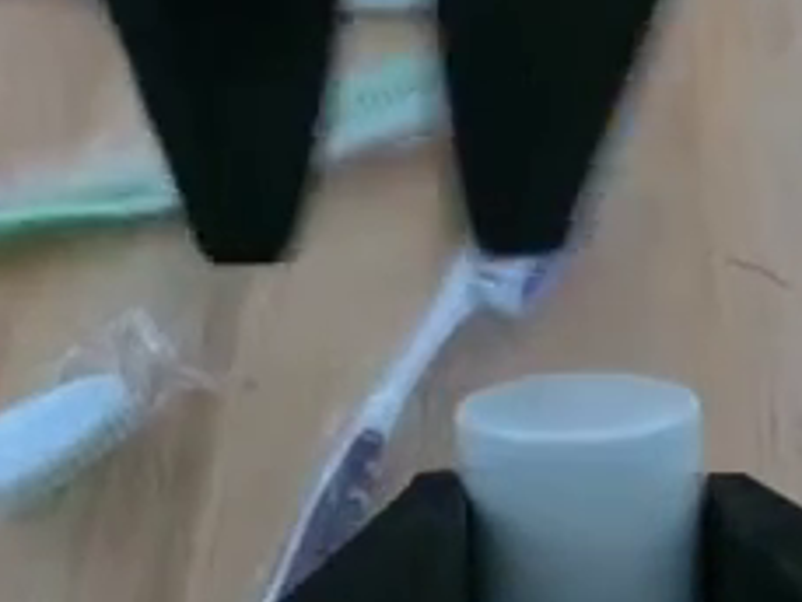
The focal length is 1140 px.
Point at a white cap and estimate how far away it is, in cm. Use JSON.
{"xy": [579, 442], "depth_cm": 9.3}
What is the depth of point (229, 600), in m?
0.19
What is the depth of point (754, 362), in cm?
21.0
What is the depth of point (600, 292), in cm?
22.2
